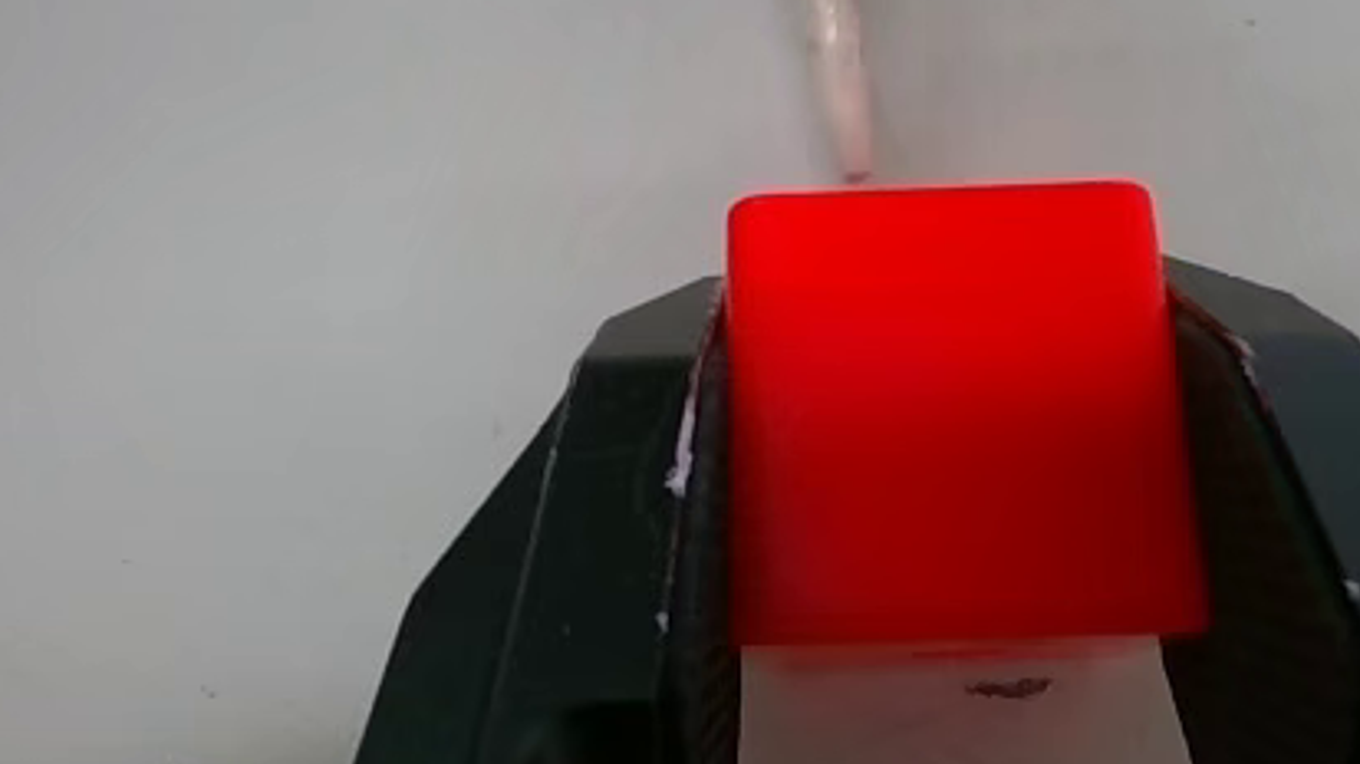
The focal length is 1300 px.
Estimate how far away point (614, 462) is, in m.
0.07
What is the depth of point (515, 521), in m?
0.07
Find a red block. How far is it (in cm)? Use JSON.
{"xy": [956, 439], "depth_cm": 7.9}
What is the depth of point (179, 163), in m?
0.11
